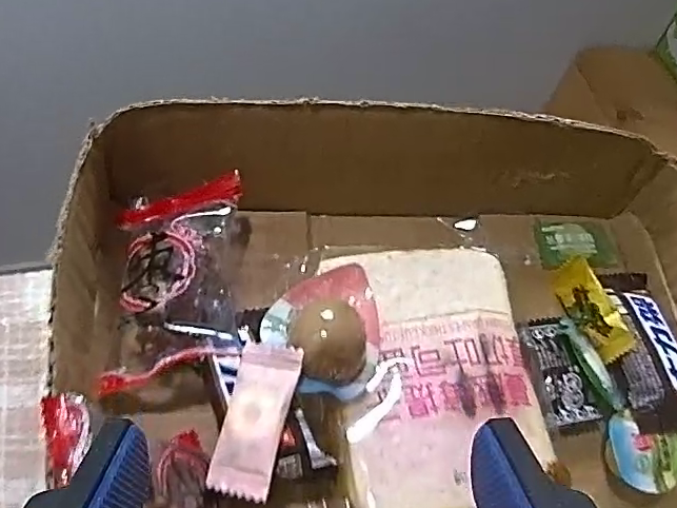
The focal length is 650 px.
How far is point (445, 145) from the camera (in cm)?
26.8
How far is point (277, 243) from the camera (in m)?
0.278
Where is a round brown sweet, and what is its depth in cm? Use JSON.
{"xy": [324, 329], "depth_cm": 20.7}
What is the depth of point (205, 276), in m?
0.231
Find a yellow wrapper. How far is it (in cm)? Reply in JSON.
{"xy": [582, 296], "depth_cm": 26.3}
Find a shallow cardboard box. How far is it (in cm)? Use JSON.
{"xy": [336, 177], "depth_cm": 27.4}
